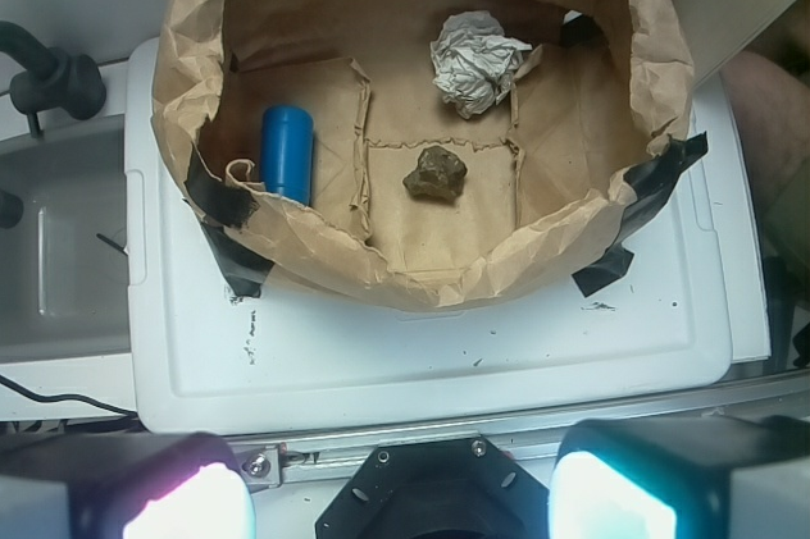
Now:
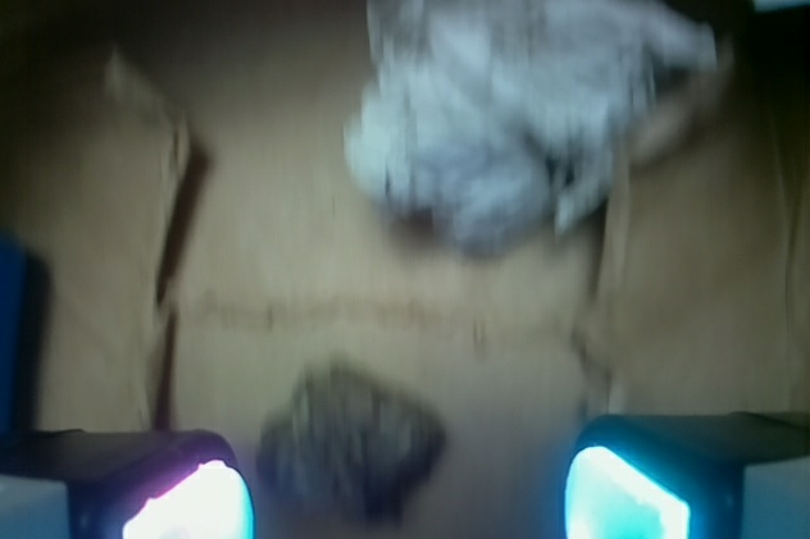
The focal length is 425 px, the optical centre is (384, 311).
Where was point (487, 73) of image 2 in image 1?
[473, 61]
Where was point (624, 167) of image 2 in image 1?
[513, 82]
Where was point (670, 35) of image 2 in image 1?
[518, 43]
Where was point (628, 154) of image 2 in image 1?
[513, 78]
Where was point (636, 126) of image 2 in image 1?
[514, 69]
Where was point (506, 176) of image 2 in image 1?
[479, 86]
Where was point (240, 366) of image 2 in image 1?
[392, 162]
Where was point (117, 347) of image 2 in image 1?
[347, 159]
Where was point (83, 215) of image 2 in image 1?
[328, 114]
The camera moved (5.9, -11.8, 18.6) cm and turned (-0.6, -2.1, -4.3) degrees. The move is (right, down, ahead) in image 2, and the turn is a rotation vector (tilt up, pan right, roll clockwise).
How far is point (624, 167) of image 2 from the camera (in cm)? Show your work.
In image 1: (513, 82)
Lens distortion: too large to triangulate
Estimated depth ≈ 7.8 cm
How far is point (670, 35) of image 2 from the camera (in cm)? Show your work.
In image 1: (518, 43)
Lens distortion: too large to triangulate
Estimated depth ≈ 6.2 cm
